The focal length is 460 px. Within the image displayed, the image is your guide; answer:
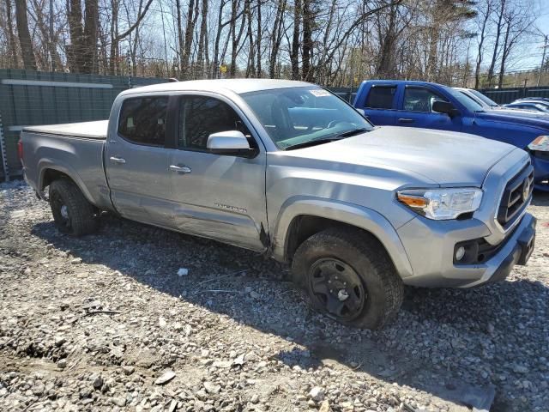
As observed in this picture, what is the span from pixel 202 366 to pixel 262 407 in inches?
22.6

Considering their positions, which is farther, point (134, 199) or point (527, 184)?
point (134, 199)

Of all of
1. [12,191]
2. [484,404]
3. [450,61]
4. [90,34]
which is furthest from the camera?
[450,61]

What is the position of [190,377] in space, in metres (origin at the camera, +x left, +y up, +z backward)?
(0.53, -1.08, -2.87)

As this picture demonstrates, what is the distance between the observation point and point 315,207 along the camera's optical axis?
3182mm

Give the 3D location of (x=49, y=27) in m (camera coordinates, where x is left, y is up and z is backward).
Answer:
(7.96, 6.29, -16.11)

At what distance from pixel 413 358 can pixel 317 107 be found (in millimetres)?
2346

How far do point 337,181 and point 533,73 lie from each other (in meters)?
39.6

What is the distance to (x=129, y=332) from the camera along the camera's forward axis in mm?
3393

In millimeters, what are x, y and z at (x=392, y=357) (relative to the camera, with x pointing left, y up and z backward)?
(-794, -1020, -3070)

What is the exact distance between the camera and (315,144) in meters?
3.61

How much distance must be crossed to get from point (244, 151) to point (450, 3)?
25.8 m

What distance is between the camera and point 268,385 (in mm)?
2775

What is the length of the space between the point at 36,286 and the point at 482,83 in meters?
40.9

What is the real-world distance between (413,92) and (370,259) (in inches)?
235

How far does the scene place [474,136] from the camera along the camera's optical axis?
4059mm

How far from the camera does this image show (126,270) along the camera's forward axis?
455 centimetres

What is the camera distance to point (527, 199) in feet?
11.8

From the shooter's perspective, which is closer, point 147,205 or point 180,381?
point 180,381

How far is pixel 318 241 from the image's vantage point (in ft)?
10.8

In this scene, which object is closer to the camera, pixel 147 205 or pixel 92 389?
pixel 92 389

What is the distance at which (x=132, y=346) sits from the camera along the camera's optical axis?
127 inches

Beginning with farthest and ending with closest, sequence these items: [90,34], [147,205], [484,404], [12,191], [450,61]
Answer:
[450,61] > [90,34] > [12,191] > [147,205] > [484,404]
